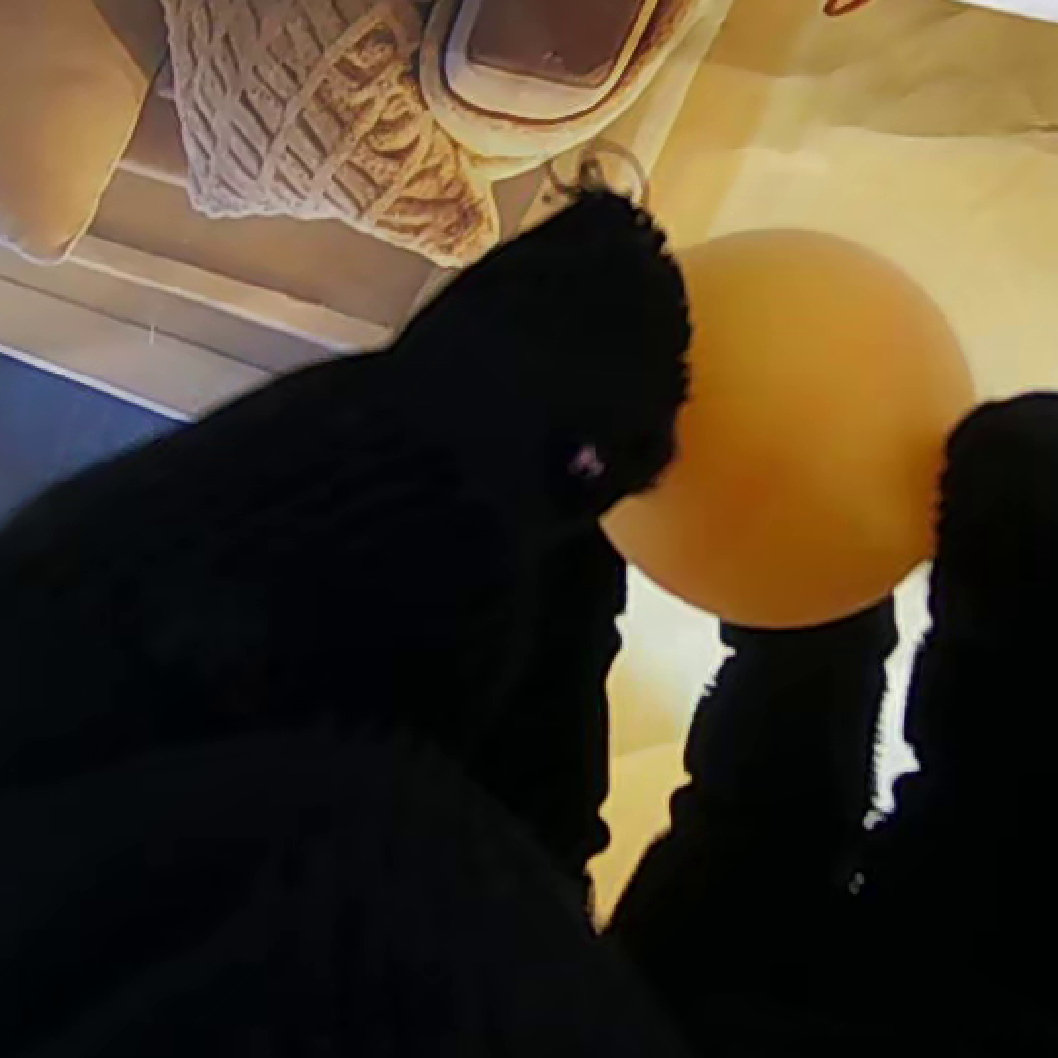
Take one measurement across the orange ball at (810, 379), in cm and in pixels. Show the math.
Actual span ~ 4.4 cm
Edge pixels: (744, 622), (848, 243)
Span in pixels = sqrt((848 - 744)**2 + (622 - 243)**2) = 393 px
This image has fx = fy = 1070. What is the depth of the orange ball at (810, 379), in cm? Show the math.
Distance from the camera = focal length * actual span / span in pixels = 1070 * 4.4 / 393 = 12.0 cm
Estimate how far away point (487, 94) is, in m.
0.536
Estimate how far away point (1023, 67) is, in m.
0.478
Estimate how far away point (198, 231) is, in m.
0.571
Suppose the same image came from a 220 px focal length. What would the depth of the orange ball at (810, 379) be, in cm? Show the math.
Distance from the camera = focal length * actual span / span in pixels = 220 * 4.4 / 393 = 2.5 cm
